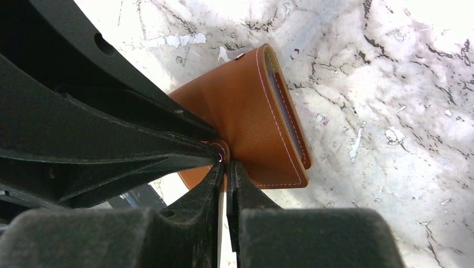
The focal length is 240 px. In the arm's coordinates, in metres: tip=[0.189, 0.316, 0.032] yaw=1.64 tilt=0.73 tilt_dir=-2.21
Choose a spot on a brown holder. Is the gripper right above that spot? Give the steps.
Brown holder: at (237, 97)
Going straight down, the gripper lands at: (246, 151)
Offset right in the image ~ 0.006 m (measured parallel to the ground, though from here the point appears left of the landing spot)
Offset up in the image ~ 0.044 m
Image right, in the arm's axes = (cos(yaw), sin(yaw)) = (cos(1.64), sin(1.64)) = (-0.069, 0.998)
Image up, in the arm's axes = (-sin(yaw), cos(yaw)) = (-0.998, -0.069)
Move = offset right * image right + offset up * image up = 0.006 * (-0.069, 0.998) + 0.044 * (-0.998, -0.069) = (-0.044, 0.003) m
Target = tip + move = (0.189, 0.316) + (-0.044, 0.003) = (0.145, 0.319) m
Length of the move = sqrt((-0.044)**2 + 0.003**2) = 0.044 m
Lined up (within 0.02 m)? 0.044 >= 0.02, so no
